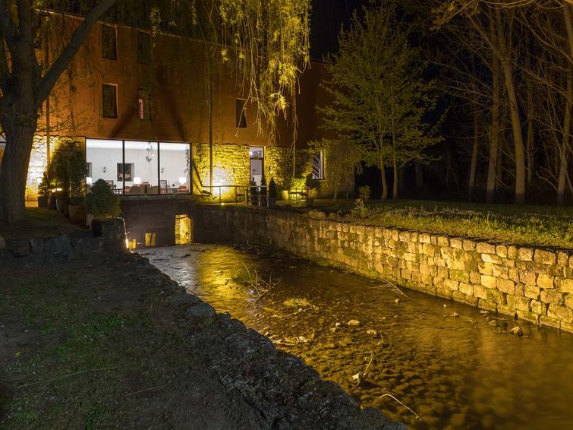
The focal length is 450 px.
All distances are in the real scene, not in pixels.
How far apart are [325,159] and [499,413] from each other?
19597mm

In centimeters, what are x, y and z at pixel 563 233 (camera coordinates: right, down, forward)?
(454, 29, 736)

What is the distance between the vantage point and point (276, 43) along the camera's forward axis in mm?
7955

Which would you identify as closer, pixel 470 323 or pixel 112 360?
pixel 112 360

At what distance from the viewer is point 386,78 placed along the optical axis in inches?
662

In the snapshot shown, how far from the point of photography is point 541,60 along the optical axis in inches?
663

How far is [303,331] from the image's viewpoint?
269 inches

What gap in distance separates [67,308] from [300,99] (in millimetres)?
18800

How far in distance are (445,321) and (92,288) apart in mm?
5270

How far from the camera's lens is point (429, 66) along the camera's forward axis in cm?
2267

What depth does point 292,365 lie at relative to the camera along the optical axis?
3.23 metres

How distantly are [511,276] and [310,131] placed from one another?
54.6 feet

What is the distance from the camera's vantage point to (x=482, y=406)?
4.65 metres

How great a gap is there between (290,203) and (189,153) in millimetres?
5148

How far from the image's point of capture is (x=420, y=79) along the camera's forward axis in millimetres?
17630

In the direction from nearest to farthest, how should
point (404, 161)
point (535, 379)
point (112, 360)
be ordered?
point (112, 360)
point (535, 379)
point (404, 161)

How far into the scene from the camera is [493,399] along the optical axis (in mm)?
4781

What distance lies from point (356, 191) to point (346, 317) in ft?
54.9

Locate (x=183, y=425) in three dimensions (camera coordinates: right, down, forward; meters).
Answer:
(-0.57, 1.15, 2.58)

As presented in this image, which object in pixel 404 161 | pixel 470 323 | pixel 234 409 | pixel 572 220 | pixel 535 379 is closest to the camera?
pixel 234 409

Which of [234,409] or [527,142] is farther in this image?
[527,142]

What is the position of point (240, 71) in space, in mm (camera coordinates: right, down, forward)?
(-904, -2842, 8674)
